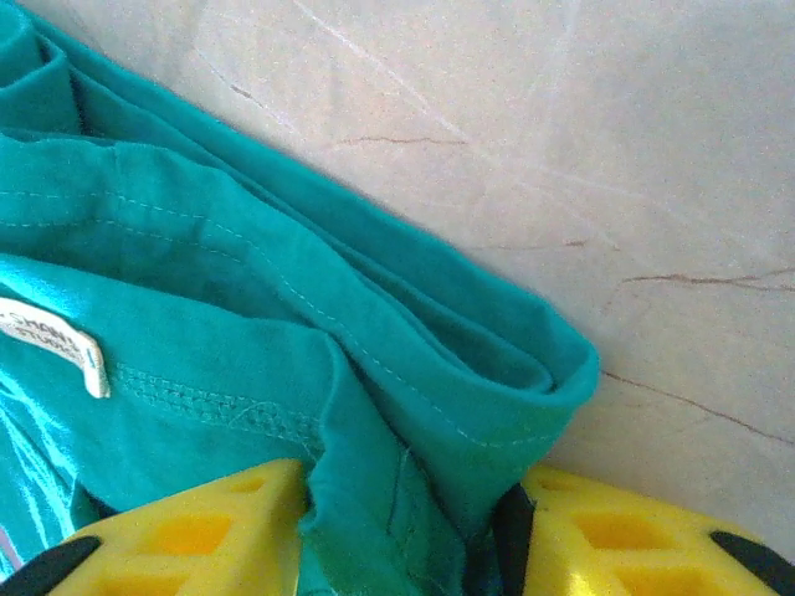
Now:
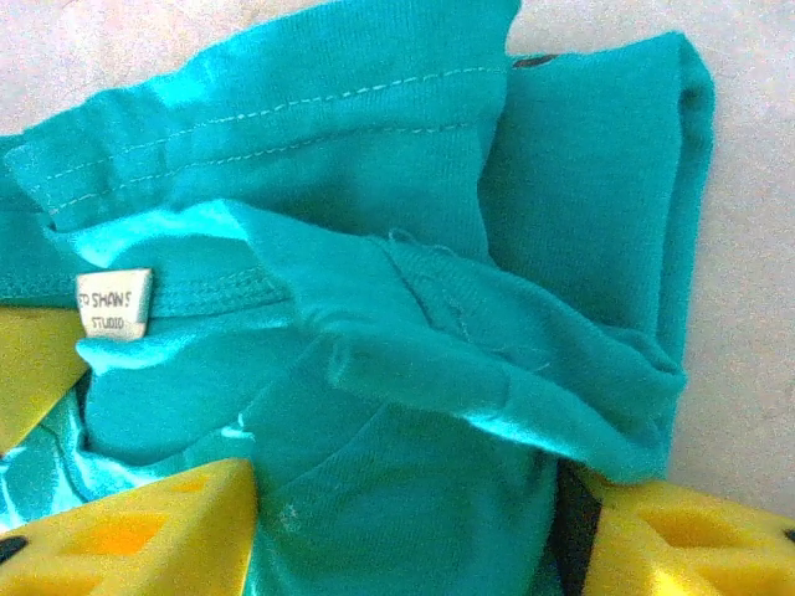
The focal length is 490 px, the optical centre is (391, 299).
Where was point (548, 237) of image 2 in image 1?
out of view
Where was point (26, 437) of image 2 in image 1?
out of view
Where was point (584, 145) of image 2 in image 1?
out of view
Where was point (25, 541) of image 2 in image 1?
on the gripper
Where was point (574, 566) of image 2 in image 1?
on the gripper
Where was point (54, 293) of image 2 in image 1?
out of view
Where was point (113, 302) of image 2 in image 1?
moved
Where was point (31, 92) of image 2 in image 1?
out of view
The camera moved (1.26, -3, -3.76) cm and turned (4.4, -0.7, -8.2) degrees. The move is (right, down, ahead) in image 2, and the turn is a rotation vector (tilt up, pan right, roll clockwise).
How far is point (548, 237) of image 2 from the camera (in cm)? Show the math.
Same point in image 1: out of view, so can't triangulate
Depth by eye ≈ 8.8 cm
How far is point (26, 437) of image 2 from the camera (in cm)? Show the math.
Same point in image 1: out of view, so can't triangulate
Depth by eye ≈ 12.5 cm
